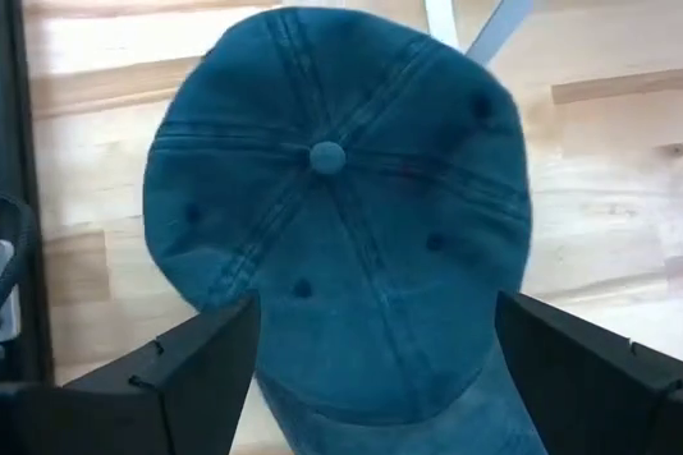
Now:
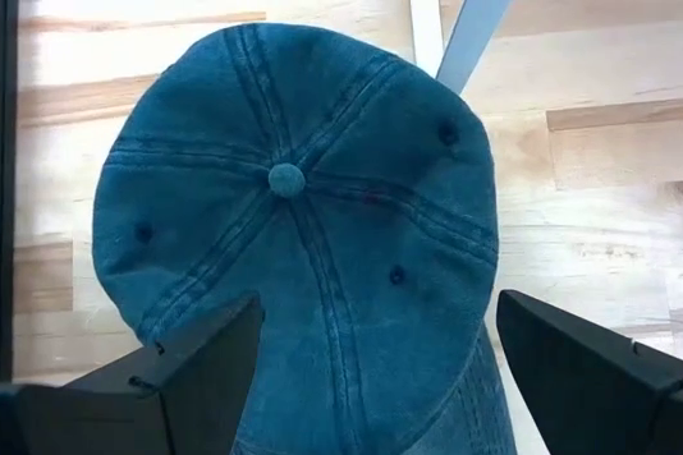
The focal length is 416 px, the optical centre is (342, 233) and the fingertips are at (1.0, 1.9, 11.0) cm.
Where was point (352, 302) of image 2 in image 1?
[393, 270]
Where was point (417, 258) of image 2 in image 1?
[458, 225]
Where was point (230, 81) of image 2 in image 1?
[273, 64]
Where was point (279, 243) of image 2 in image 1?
[318, 219]
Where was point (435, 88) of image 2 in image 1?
[471, 65]
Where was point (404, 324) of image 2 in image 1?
[450, 286]
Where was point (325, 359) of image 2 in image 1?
[378, 322]
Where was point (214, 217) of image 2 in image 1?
[256, 198]
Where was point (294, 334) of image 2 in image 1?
[345, 302]
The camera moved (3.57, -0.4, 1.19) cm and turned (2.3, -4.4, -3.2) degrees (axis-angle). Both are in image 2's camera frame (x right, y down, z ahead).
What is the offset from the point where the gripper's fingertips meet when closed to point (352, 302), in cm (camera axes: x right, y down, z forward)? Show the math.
In image 1: (393, 270)
Lens distortion: small
Without the rotation = (393, 270) rotated by (-2.3, 4.4, 3.2) degrees = (423, 291)
Disparity in x = 423 − 352 = 71 px
Pixels from centre = 423 − 342 = 81 px
Depth = (focal length × move right − pixels from centre × move ahead) ÷ disparity = (416 × 3.57 − 81 × 1.19) ÷ 71 = (1485.12 − 96.39) ÷ 71 = 1388.73 ÷ 71 = 19.6 cm
Right of the camera = (x − centre x) × depth ÷ focal length = (352 − 342) × 19.6 ÷ 416 = 0.5 cm
Down from the camera = (y − centre y) × depth ÷ focal length = (302 − 233) × 19.6 ÷ 416 = 3.3 cm
Offset = (right, down, depth) − fingertips = (0.5, 3.3, 19.6) − (1.0, 1.9, 11.0) = (-0.5, 1.4, 8.6) cm
Between the fingers? no
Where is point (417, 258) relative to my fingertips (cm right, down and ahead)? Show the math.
In image 1: (458, 225)
Lens distortion: small
Without the rotation = (458, 225) rotated by (-2.3, 4.4, 3.2) degrees = (493, 249)
Disparity in x = 493 − 417 = 76 px
Pixels from centre = 493 − 342 = 151 px
Depth = (focal length × move right − pixels from centre × move ahead) ÷ disparity = (416 × 3.57 − 151 × 1.19) ÷ 76 = (1485.12 − 179.69) ÷ 76 = 1305.43 ÷ 76 = 17.2 cm
Right of the camera = (x − centre x) × depth ÷ focal length = (417 − 342) × 17.2 ÷ 416 = 3.1 cm
Down from the camera = (y − centre y) × depth ÷ focal length = (258 − 233) × 17.2 ÷ 416 = 1.0 cm
Offset = (right, down, depth) − fingertips = (3.1, 1.0, 17.2) − (1.0, 1.9, 11.0) = (2.1, -0.9, 6.2) cm
Between the fingers? no
